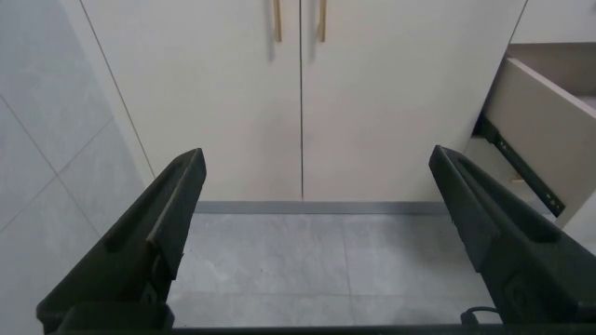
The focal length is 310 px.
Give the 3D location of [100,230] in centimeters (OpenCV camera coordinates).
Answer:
(-44.9, 13.9, 69.5)

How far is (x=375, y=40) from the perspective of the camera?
62.2 cm

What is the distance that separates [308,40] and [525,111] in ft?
1.476

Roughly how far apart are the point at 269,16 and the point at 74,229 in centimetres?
58.6

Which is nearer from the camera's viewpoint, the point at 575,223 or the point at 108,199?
the point at 575,223

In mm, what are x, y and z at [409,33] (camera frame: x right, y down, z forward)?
(229, -276, 611)

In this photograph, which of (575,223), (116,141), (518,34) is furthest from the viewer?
(116,141)

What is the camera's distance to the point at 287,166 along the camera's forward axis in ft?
2.776

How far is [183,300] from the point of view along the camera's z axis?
0.816 meters

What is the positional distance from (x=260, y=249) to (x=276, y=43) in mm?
601

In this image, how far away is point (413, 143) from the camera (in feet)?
2.578

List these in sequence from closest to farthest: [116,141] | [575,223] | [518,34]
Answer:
[575,223]
[518,34]
[116,141]

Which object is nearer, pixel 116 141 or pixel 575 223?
pixel 575 223

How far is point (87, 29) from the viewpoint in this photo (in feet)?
2.028

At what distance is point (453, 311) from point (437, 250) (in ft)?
0.601

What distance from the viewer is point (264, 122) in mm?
754

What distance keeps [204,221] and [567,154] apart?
947 mm

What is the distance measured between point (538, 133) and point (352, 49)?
387mm

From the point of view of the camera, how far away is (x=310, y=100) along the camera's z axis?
71.4cm

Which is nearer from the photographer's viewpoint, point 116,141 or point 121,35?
point 121,35

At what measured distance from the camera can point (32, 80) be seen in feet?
1.726

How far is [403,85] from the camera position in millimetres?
682

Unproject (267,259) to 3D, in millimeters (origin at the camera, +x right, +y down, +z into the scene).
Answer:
(-84, 267, 916)
